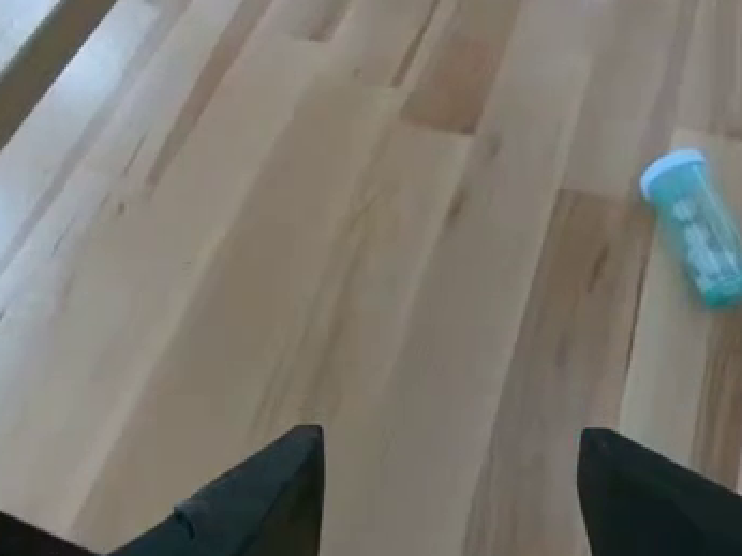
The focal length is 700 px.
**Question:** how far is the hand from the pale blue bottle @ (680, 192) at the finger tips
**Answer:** about 220 mm

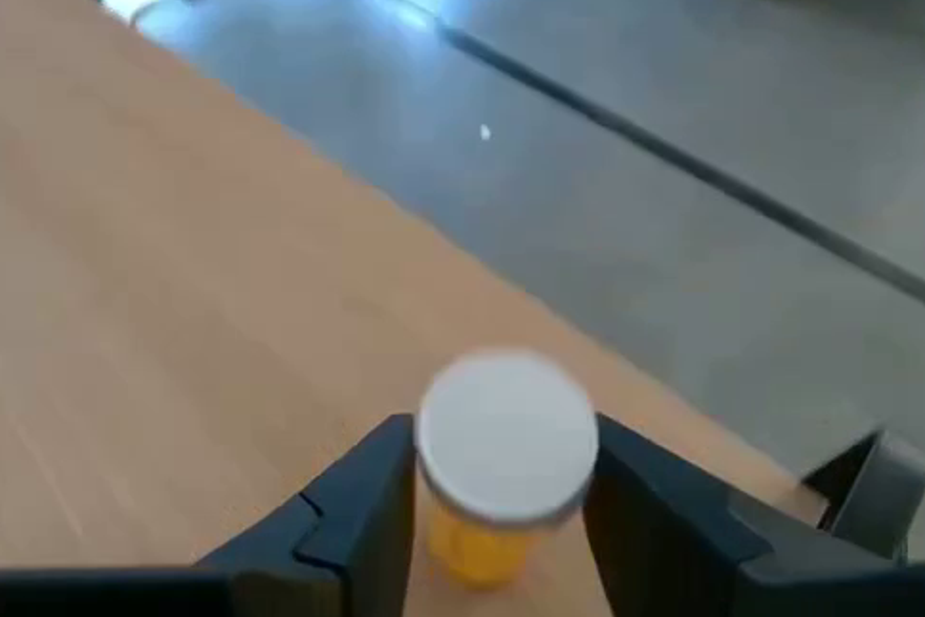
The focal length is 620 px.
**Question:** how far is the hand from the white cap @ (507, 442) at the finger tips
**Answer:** about 23 mm

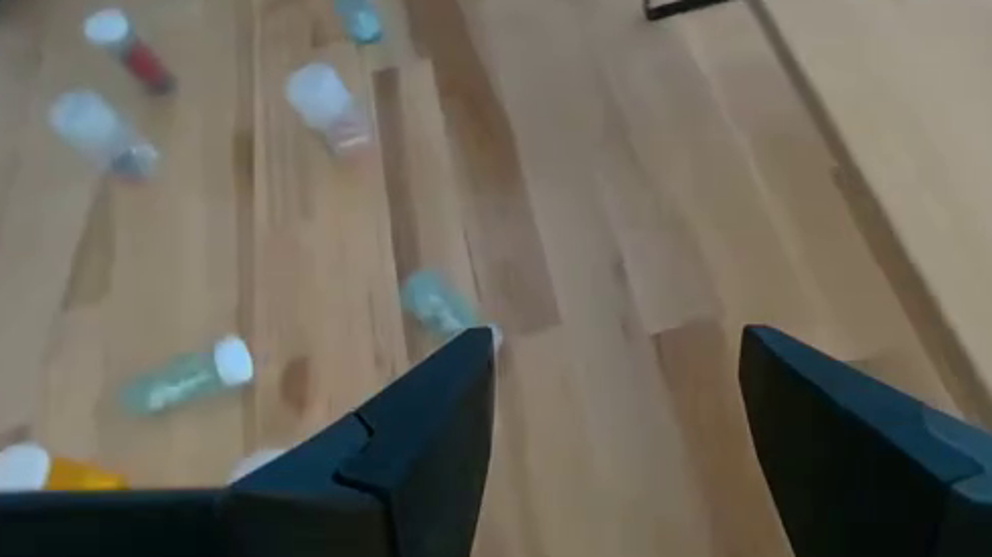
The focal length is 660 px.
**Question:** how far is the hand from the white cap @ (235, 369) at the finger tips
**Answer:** about 316 mm

